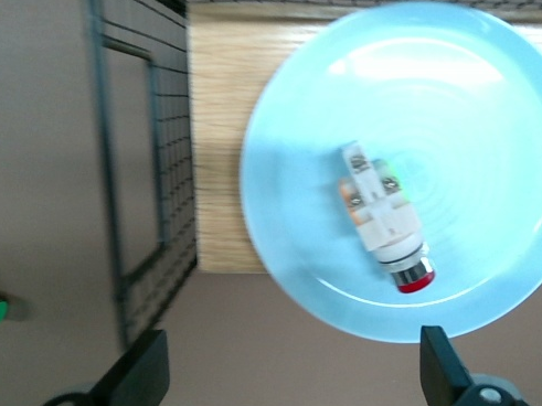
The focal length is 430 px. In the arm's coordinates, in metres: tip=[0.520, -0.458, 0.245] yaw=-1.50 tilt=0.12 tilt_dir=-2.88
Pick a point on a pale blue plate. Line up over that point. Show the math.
Pale blue plate: at (444, 93)
Where the gripper would land: (302, 256)
Gap right in the image ≈ 0.081 m
Gap up in the image ≈ 0.090 m
Image right, in the arm's axes = (cos(yaw), sin(yaw)) = (cos(-1.50), sin(-1.50)) = (0.071, -0.997)
Image up, in the arm's axes = (-sin(yaw), cos(yaw)) = (0.997, 0.071)
Move = gap right × image right + gap up × image up = 0.081 × (0.071, -0.997) + 0.090 × (0.997, 0.071) = (0.095, -0.074) m
New position = tip + move = (0.520, -0.458) + (0.095, -0.074) = (0.615, -0.532) m
Distance to move = √(0.095² + (-0.074)²) = 0.120 m
Lined up before moving (within 0.02 m)? 0.120 ≥ 0.02, so no
